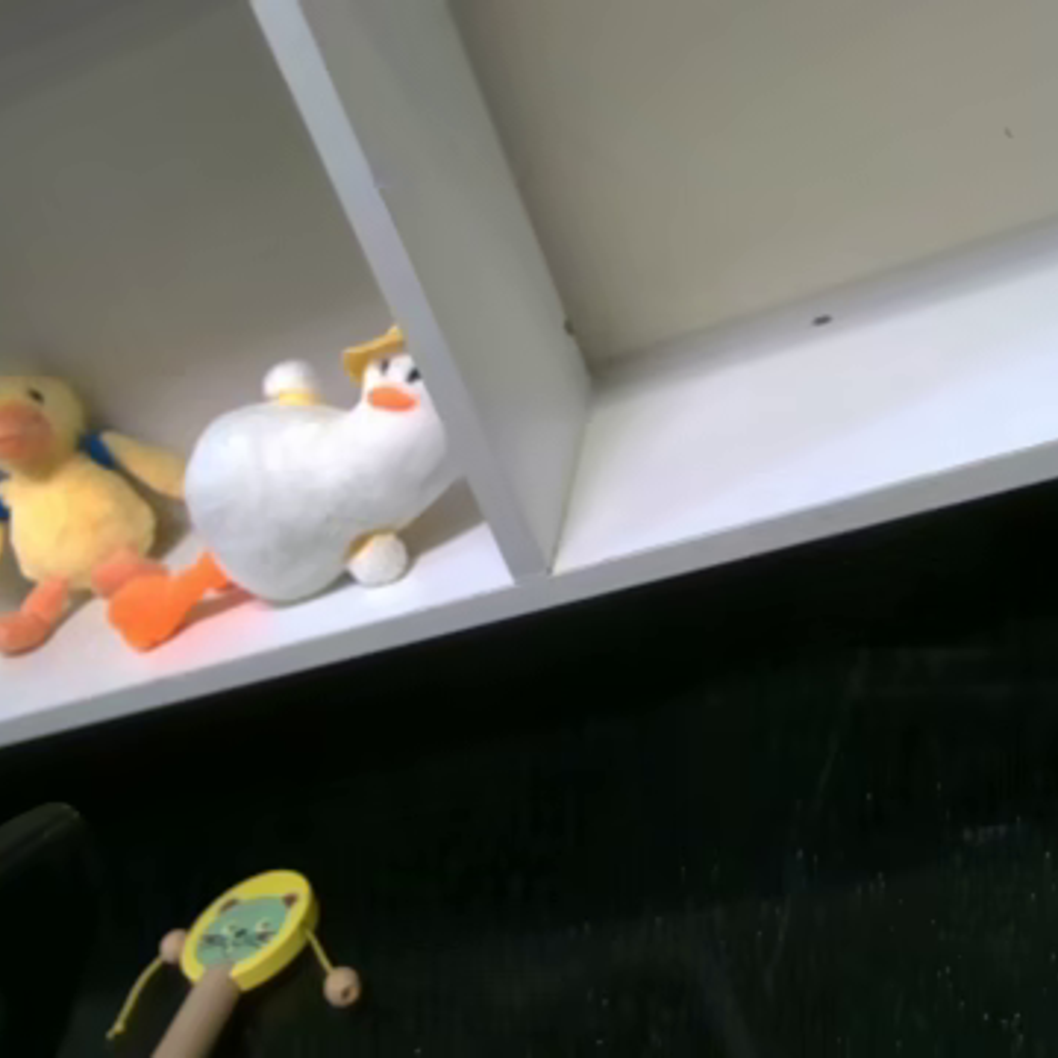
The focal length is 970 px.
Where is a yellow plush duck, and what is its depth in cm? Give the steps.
Position in the image: (69, 504)
Opposite edges: (59, 620), (78, 397)
Span in the image = sqrt((78 - 59)^2 + (620 - 397)^2) = 224 px
True span: about 10.7 cm
Depth = focal length * true span / span in the image = 970 * 10.7 / 224 = 46.3 cm
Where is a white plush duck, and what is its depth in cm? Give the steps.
Position in the image: (315, 474)
Opposite edges: (239, 409), (301, 599)
Span in the image = sqrt((301 - 239)^2 + (599 - 409)^2) = 200 px
True span: about 7.5 cm
Depth = focal length * true span / span in the image = 970 * 7.5 / 200 = 36.4 cm
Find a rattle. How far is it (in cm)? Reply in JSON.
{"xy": [251, 936], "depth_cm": 34.0}
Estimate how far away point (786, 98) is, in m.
0.42
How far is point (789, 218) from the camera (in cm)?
44.5
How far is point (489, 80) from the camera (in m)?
0.42
